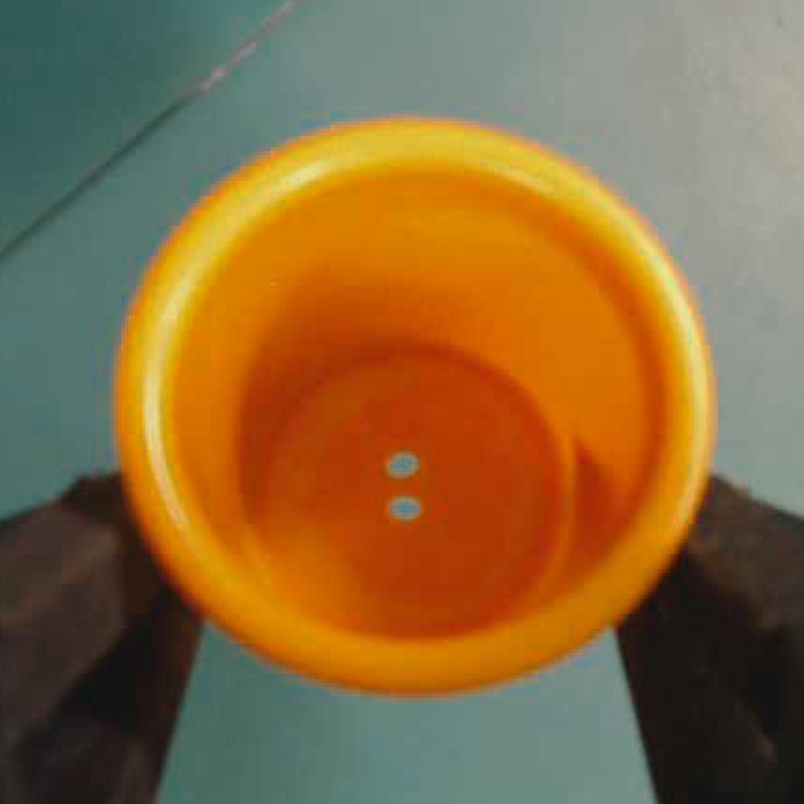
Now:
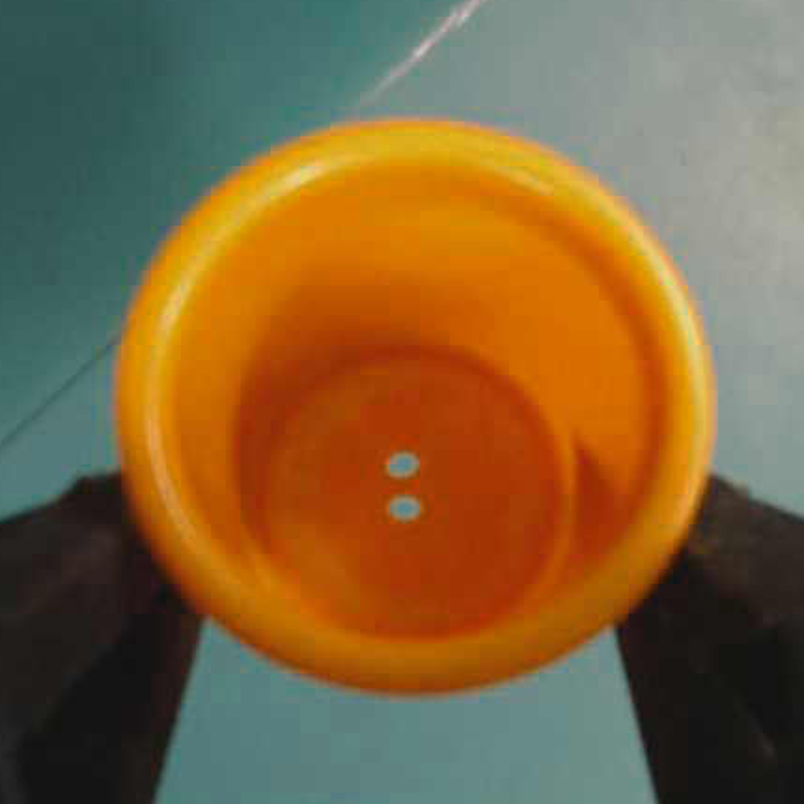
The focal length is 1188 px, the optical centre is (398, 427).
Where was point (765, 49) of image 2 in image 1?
out of view
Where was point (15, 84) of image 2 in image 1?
out of view
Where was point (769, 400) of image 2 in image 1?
out of view
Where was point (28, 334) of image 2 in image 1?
out of view
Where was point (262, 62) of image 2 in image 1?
out of view
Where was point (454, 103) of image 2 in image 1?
out of view
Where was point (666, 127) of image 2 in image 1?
out of view
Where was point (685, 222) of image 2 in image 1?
[781, 96]
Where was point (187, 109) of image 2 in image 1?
out of view
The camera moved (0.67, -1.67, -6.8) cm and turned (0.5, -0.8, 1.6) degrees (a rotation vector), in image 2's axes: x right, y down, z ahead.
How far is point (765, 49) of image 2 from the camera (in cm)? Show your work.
Same point in image 1: out of view, so can't triangulate
Depth: about 34.2 cm
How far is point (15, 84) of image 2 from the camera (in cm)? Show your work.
Same point in image 1: out of view, so can't triangulate
Depth: about 32.1 cm
